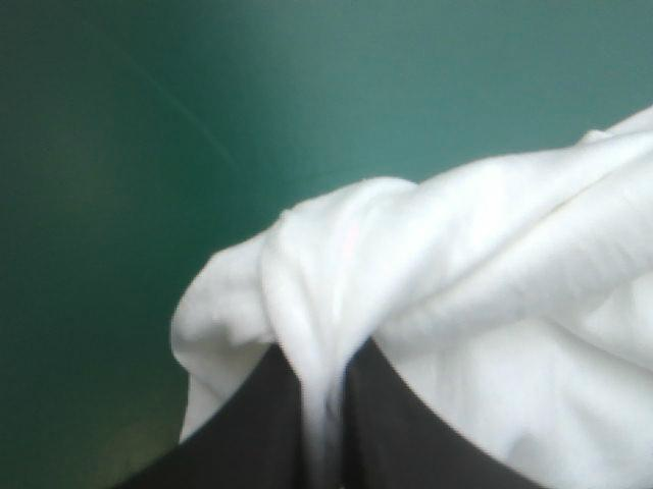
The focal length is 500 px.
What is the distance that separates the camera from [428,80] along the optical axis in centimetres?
19.7

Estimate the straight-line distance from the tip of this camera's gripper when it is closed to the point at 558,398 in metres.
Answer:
0.065

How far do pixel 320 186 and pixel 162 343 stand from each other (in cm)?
8.2

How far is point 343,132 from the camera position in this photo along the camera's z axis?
19.7 centimetres

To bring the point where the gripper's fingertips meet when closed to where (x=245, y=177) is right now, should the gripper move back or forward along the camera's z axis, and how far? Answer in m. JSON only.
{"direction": "forward", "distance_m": 0.077}

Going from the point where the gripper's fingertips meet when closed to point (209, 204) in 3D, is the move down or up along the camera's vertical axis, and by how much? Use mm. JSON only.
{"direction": "up", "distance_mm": 37}

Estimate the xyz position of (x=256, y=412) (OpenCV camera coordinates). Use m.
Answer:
(-0.010, 0.029, 0.077)

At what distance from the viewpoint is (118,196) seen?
0.660ft

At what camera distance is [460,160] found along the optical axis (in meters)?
0.189

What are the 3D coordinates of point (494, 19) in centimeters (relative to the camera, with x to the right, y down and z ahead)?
(6.8, -7.9, 20.0)

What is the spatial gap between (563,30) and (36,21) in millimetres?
221

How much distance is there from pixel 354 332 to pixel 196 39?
0.159 m

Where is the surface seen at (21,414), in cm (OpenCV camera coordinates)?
(-10.9, 7.1, 18.5)

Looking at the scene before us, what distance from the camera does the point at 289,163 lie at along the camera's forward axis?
0.643ft

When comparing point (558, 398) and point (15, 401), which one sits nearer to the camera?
point (558, 398)

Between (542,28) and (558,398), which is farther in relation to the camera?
(542,28)

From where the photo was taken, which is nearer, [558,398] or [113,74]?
[558,398]

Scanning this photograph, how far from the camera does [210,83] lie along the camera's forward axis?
20.8 centimetres

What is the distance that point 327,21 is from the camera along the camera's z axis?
0.208m

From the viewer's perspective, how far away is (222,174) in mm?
198

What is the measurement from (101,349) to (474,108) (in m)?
0.166

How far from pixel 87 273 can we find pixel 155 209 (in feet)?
0.116

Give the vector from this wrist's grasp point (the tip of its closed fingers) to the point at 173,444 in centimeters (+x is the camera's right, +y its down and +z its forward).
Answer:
(-5.3, 4.7, 5.7)

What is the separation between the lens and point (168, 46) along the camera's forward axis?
214mm

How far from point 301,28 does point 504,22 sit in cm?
8.1
